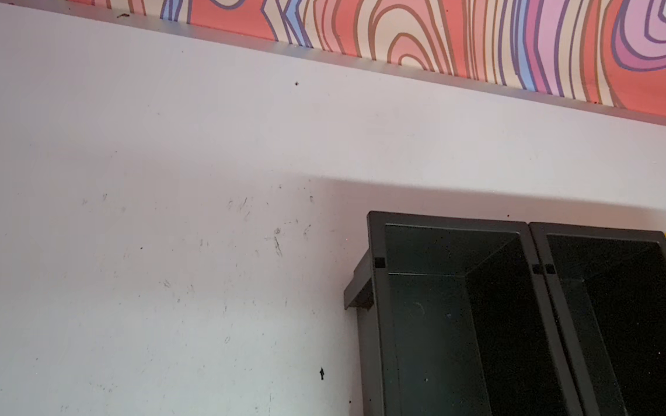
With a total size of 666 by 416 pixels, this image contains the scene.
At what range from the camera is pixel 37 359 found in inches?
9.80

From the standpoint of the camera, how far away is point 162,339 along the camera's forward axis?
0.27m

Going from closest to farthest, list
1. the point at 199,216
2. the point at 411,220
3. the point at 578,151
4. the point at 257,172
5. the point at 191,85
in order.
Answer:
the point at 411,220 < the point at 199,216 < the point at 257,172 < the point at 191,85 < the point at 578,151

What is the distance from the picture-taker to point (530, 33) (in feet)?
1.49

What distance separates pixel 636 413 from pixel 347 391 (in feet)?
0.71

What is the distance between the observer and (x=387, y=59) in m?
0.48

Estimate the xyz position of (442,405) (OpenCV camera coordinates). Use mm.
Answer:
(80, 135, 282)

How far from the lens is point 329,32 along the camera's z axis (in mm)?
452

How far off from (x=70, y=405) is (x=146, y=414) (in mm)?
46

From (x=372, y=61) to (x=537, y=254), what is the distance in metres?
0.30

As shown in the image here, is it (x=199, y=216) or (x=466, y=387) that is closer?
(x=466, y=387)

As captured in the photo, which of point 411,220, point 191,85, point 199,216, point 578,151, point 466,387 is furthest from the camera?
point 578,151

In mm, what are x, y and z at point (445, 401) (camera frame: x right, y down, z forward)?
(83, 133, 284)

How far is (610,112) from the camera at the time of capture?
0.53 m

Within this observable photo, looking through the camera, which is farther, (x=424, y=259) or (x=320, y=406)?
(x=424, y=259)

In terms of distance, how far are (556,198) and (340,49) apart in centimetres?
28.4

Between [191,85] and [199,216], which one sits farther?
[191,85]

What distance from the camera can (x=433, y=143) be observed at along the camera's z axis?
16.16 inches

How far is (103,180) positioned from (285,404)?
217 mm

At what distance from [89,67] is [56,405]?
272 millimetres

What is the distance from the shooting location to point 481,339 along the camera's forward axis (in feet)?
1.00

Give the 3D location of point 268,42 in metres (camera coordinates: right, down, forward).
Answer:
(-0.073, -0.174, 0.452)

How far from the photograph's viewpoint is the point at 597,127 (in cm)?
48.1
